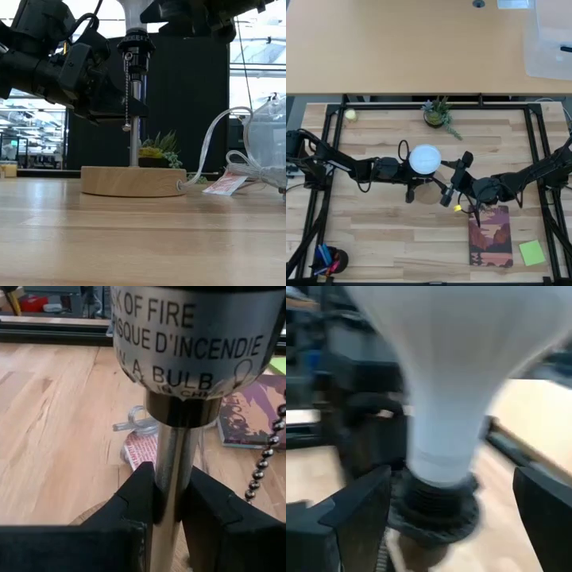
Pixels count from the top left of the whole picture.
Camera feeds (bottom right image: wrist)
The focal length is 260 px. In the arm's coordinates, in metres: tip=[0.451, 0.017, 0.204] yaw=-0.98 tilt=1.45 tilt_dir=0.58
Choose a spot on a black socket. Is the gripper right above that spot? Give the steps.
Black socket: pixel (432, 512)
Where the gripper would land: (444, 523)
Gap right in the image ≈ -0.006 m
Gap up in the image ≈ 0.004 m
Image right, in the arm's axes = (cos(yaw), sin(yaw)) = (cos(-0.98), sin(-0.98)) = (0.557, -0.830)
Image up, in the arm's axes = (-sin(yaw), cos(yaw)) = (0.830, 0.557)
Move = gap right * image right + gap up * image up = -0.006 * (0.557, -0.830) + 0.004 * (0.830, 0.557) = (0.000, 0.007) m
New position = tip + move = (0.451, 0.017) + (0.000, 0.007) = (0.451, 0.024) m
Length of the move = sqrt(0.000^2 + 0.007^2) = 0.007 m
Lined up (within 0.02 m)? 0.007 < 0.02, so yes
